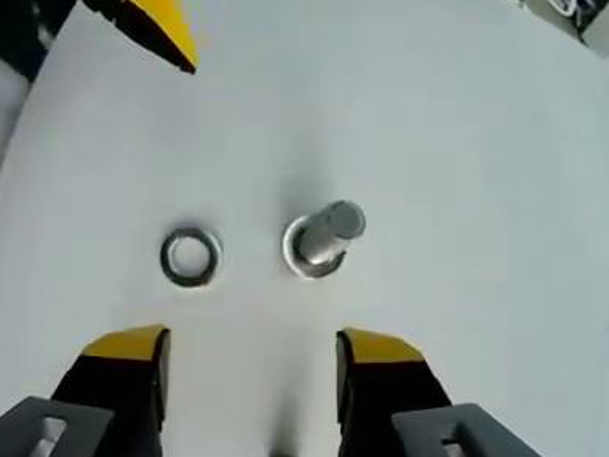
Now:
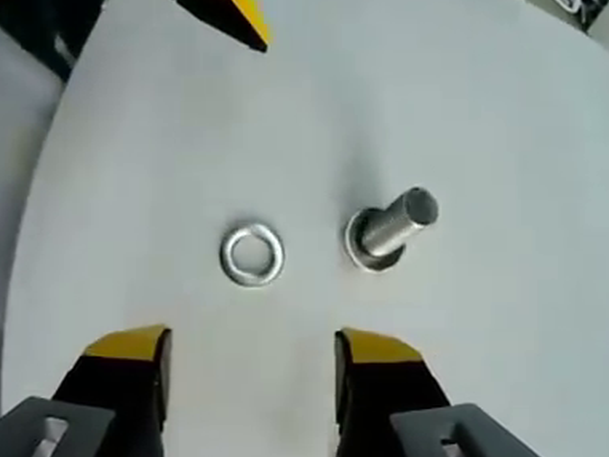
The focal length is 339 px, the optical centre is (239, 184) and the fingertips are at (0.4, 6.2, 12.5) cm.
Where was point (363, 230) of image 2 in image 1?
[300, 239]
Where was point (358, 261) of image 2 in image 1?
[296, 268]
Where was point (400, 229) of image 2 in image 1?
[326, 241]
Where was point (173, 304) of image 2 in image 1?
[118, 304]
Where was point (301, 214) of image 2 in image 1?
[241, 221]
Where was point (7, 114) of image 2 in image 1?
out of view
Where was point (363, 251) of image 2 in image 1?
[301, 259]
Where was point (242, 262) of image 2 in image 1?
[182, 265]
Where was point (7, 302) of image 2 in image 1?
out of view
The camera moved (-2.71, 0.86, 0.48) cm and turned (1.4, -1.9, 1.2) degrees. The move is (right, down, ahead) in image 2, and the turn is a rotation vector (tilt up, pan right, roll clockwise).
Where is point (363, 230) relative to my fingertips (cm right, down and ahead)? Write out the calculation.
Match in image 1: (300, 239)
Lens distortion: too large to triangulate
Estimated depth ≈ 17.7 cm
Right of the camera ≈ 6.9 cm
Down from the camera ≈ 2.6 cm
Offset = (right, down, depth) - fingertips = (6.9, 2.6, 17.7) - (0.4, 6.2, 12.5) = (6.5, -3.6, 5.2) cm
Between the fingers? no
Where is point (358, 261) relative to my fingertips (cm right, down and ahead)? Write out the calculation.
Match in image 1: (296, 268)
Lens distortion: too large to triangulate
Estimated depth ≈ 17.5 cm
Right of the camera ≈ 6.6 cm
Down from the camera ≈ 4.2 cm
Offset = (right, down, depth) - fingertips = (6.6, 4.2, 17.5) - (0.4, 6.2, 12.5) = (6.2, -2.0, 5.0) cm
Between the fingers? no
